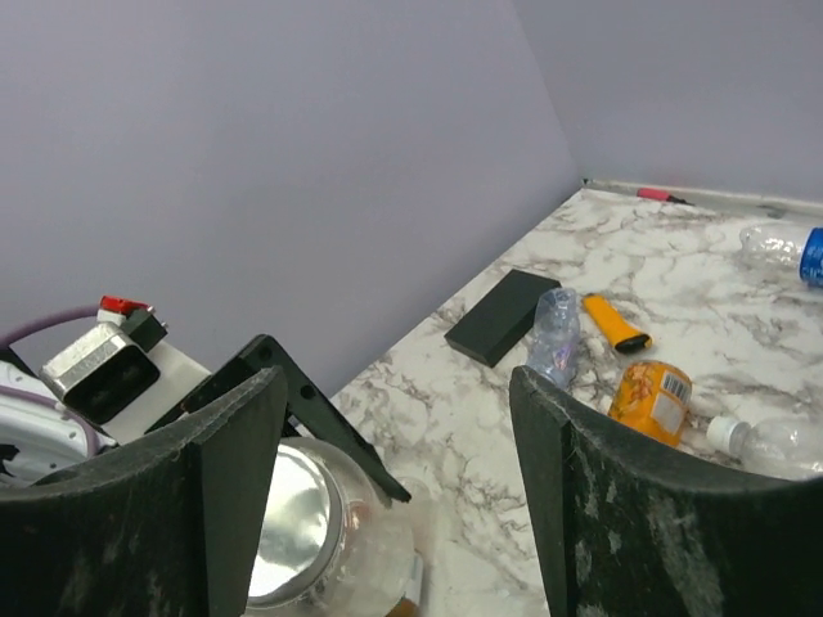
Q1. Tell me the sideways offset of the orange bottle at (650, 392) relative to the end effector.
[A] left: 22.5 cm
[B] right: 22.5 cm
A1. [B]

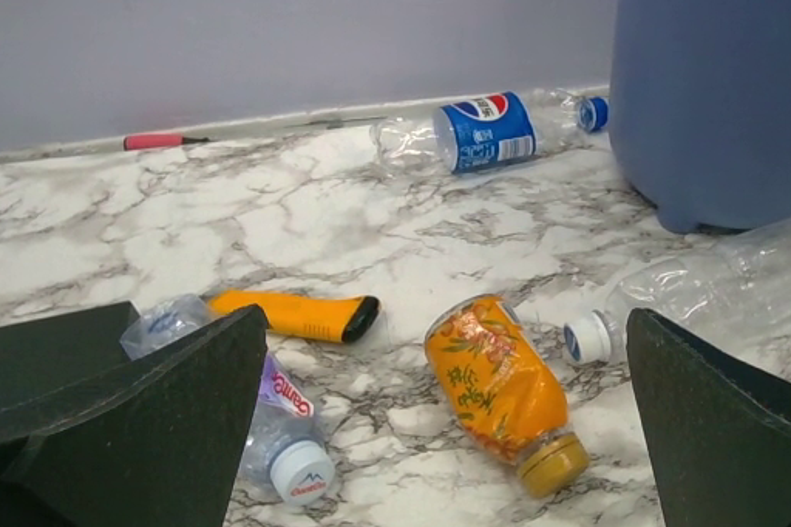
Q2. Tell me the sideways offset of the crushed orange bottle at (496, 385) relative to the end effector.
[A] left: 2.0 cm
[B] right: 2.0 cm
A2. [B]

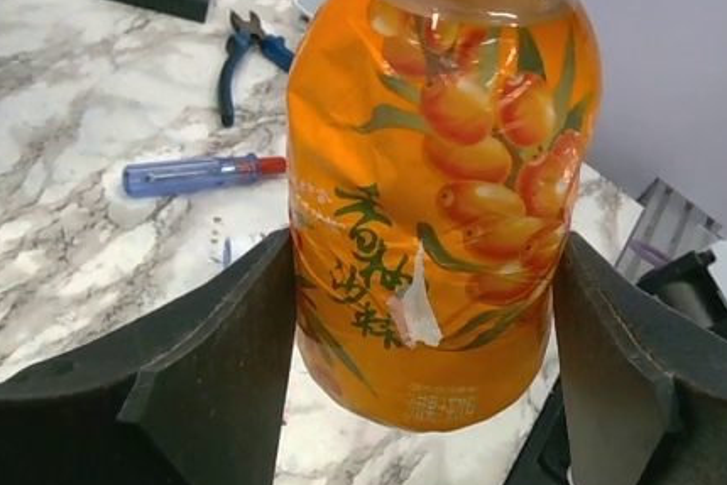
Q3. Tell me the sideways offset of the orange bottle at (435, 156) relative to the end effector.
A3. right: 0.3 cm

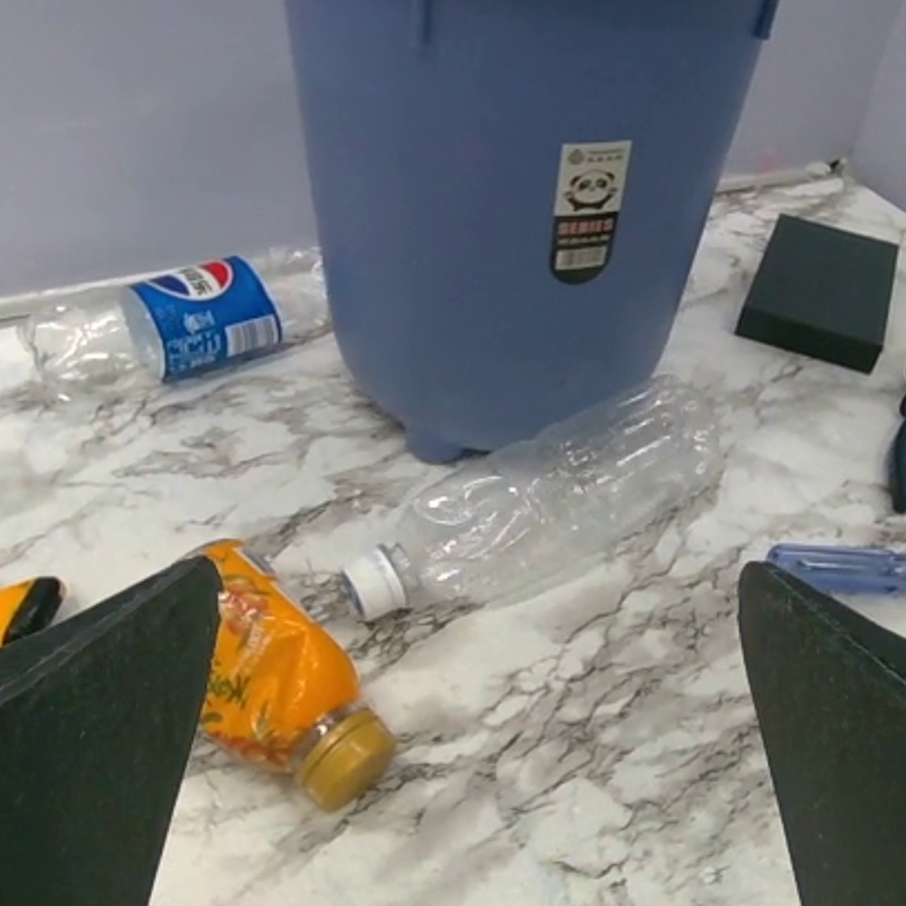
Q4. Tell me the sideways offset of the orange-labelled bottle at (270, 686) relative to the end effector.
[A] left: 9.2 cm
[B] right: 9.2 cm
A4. [A]

